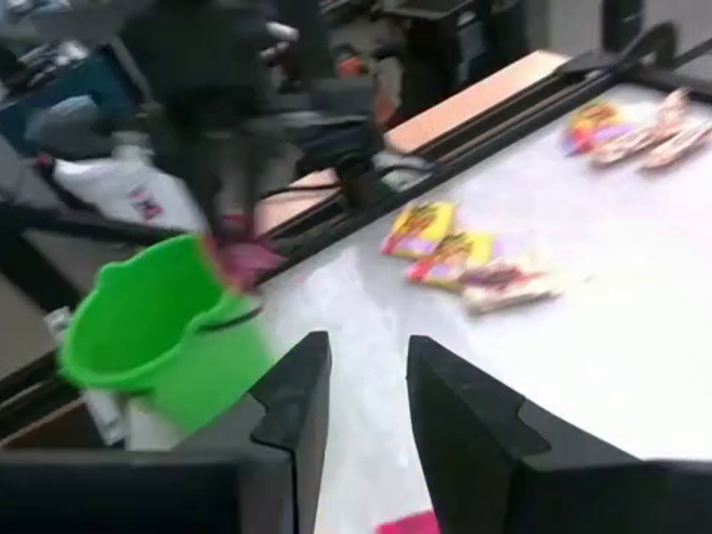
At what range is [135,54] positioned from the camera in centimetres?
22.2

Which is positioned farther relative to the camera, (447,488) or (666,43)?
(666,43)

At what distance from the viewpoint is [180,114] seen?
0.805 ft

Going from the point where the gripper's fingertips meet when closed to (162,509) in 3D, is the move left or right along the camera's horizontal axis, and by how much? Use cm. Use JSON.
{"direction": "left", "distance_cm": 1.8}

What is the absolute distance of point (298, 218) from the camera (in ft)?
2.074

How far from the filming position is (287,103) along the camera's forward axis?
10.38 inches

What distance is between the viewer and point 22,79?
2279mm

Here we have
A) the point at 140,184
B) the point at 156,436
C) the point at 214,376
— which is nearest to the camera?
the point at 214,376

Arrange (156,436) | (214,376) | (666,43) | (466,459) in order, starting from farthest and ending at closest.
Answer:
(666,43)
(156,436)
(214,376)
(466,459)

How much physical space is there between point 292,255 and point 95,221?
0.720 feet

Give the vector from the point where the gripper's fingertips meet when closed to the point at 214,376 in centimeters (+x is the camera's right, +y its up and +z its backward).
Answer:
(-11.8, -6.8, -27.0)

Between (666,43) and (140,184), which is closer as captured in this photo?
(666,43)

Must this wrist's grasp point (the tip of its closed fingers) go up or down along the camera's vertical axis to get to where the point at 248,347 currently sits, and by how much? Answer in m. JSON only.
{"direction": "down", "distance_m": 0.049}

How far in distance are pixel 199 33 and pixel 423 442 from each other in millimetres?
203

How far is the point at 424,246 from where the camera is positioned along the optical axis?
517mm

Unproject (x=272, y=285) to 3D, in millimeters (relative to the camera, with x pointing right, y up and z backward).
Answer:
(-101, -22, -575)

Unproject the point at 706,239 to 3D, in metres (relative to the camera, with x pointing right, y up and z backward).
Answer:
(0.300, 0.023, -0.428)

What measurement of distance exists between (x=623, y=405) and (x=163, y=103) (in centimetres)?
35.7

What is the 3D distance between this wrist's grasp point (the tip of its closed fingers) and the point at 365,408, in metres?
0.320

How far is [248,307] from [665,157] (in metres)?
0.434

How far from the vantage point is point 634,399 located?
0.351 m

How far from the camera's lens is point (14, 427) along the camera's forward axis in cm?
54.8

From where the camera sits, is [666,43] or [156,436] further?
[666,43]

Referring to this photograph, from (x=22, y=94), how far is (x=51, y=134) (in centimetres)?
249.5

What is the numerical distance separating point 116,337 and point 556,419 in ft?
1.460

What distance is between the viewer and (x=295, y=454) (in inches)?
2.25

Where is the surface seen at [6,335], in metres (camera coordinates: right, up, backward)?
(-1.714, -0.338, -2.245)
